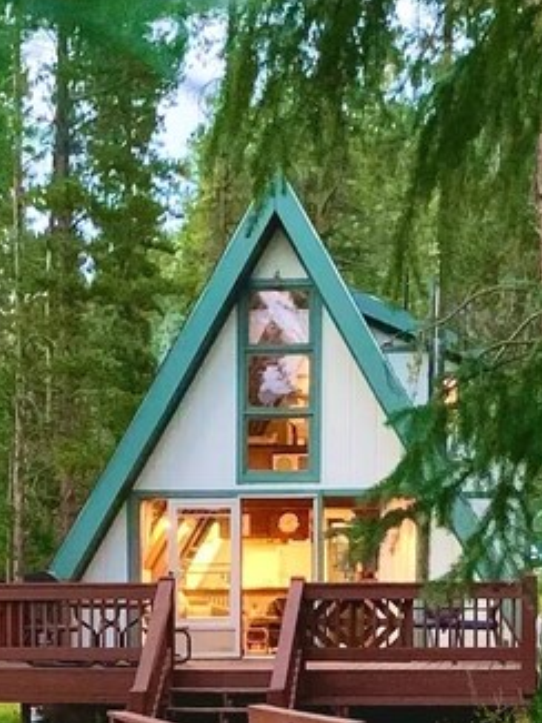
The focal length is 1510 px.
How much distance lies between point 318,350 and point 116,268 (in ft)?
25.1

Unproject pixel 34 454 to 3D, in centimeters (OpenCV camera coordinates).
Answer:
(-403, 159, 2575)

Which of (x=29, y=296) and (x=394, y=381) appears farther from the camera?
(x=29, y=296)

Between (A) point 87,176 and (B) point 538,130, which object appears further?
(A) point 87,176

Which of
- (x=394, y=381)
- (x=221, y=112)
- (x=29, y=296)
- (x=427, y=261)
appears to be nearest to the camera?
(x=221, y=112)

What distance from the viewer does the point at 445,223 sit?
469 cm

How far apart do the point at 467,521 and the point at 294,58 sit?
457 inches

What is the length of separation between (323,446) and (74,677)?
162 inches

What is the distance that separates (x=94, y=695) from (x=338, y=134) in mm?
11264

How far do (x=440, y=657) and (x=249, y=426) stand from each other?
4067 mm

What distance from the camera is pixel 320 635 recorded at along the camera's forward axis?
48.5 ft

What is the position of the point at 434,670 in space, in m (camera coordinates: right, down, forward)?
(1.58, 2.97, 14.39)

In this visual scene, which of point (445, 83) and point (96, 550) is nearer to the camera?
point (445, 83)

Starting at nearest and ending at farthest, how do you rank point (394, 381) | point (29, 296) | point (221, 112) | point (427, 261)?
point (221, 112) → point (427, 261) → point (394, 381) → point (29, 296)

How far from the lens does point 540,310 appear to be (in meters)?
10.3

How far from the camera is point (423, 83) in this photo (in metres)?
4.68

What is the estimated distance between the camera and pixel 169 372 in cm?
1722

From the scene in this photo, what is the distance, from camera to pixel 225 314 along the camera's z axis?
1734cm

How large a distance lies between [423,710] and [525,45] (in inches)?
478

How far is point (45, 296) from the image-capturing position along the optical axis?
24073 millimetres

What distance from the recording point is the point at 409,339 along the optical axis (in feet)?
55.4

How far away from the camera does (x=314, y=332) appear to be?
57.1 feet

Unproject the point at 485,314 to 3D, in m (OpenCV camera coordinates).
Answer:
(3.13, -0.67, 22.32)
